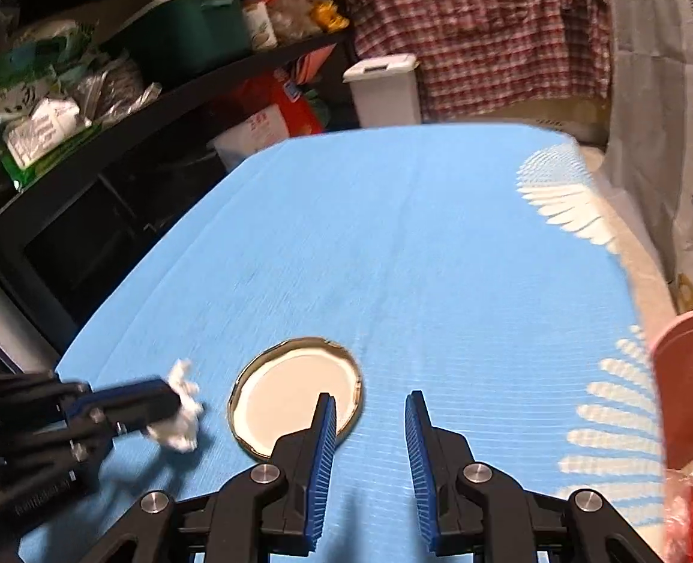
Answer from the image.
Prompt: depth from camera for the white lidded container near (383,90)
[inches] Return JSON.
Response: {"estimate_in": 36.4}

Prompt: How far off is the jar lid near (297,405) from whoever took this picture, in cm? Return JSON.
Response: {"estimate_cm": 19.3}

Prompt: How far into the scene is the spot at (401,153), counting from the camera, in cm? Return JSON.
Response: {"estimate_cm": 42.5}

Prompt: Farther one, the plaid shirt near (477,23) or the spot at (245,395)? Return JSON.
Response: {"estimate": "plaid shirt near (477,23)"}

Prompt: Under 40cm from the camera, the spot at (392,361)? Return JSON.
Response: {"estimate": true}

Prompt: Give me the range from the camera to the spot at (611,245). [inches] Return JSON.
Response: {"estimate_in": 8.8}

